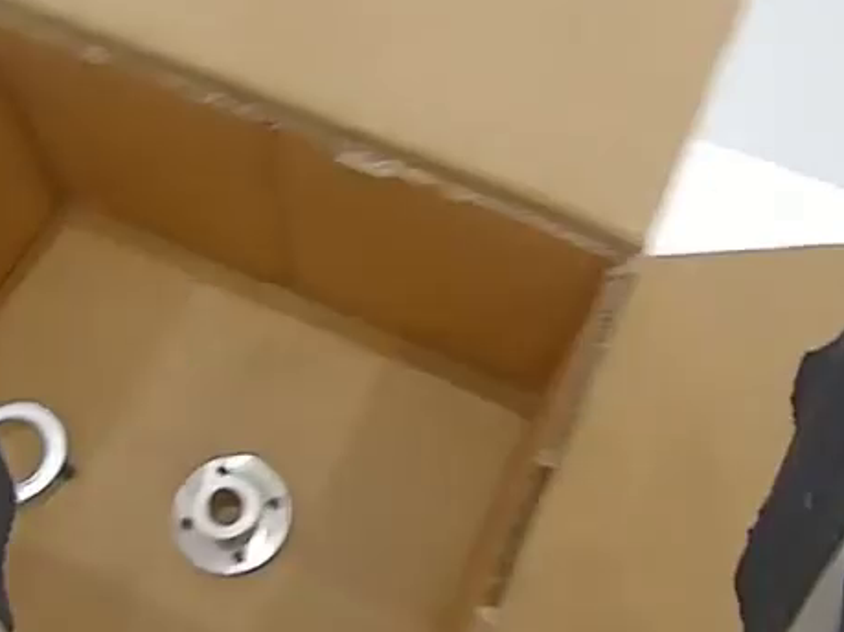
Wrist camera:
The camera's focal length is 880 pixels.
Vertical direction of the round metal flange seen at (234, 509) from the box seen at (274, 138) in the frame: down
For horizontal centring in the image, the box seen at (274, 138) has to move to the right.
